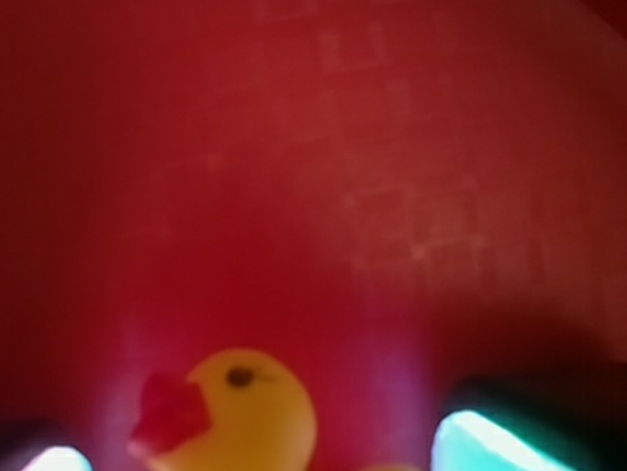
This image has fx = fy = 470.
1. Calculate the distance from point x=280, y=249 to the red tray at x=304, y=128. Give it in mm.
19 millimetres
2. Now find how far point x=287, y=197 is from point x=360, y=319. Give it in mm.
22 millimetres
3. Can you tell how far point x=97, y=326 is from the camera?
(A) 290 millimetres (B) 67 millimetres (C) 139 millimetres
B
